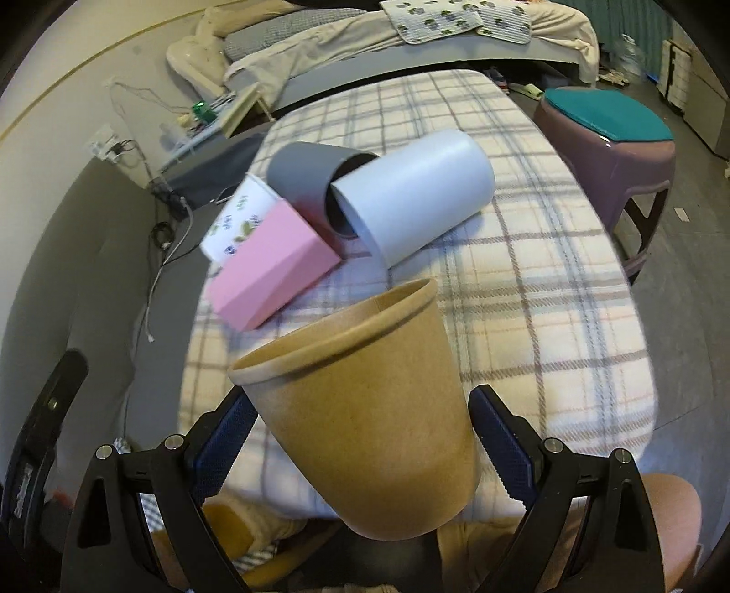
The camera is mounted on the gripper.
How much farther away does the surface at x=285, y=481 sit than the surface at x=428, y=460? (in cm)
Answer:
8.5
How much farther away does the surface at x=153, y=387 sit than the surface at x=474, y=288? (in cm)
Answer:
35.0
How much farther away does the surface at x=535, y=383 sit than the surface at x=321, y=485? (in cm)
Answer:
6.0
